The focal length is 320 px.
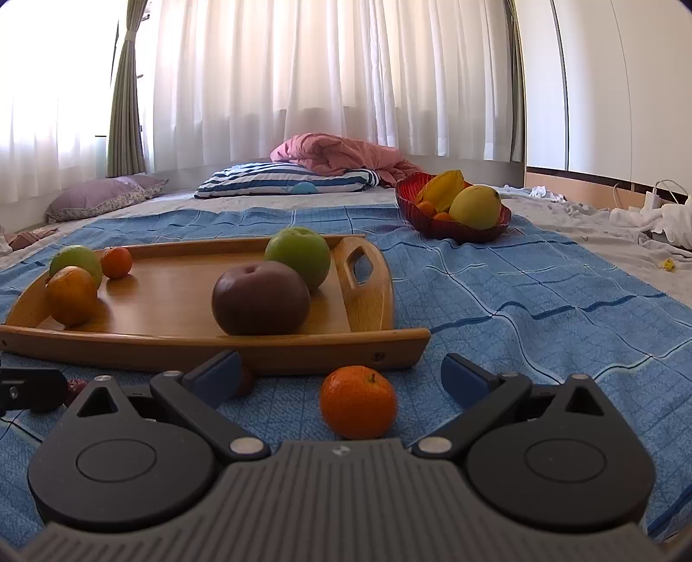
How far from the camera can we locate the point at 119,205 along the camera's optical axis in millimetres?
1195

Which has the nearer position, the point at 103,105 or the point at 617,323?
the point at 617,323

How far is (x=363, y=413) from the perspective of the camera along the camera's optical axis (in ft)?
0.423

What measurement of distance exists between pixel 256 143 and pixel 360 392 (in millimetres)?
1744

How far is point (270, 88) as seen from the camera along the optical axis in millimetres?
1508

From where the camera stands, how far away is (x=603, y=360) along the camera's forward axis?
0.160 m

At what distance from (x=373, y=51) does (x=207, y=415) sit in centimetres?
187.5

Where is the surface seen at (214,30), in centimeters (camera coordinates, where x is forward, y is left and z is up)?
(133.9, 73.7, 140.9)

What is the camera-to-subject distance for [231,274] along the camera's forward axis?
0.204 m

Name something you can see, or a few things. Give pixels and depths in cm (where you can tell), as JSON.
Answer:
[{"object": "small tangerine", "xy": [117, 262], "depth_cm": 30.9}, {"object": "dark plum", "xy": [261, 297], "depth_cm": 18.9}, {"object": "wooden tray", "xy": [372, 311], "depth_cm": 21.7}, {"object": "red glass bowl", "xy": [411, 208]}]

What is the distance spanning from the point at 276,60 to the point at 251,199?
0.988 meters

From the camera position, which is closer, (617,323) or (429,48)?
(617,323)

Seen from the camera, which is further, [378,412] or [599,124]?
[599,124]

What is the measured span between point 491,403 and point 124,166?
194.7 cm

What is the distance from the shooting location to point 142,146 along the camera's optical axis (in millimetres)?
1517

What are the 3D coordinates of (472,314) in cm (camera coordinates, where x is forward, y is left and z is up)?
(24.7, -10.5, -3.1)

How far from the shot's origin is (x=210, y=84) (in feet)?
4.800

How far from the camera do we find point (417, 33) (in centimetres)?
142.3
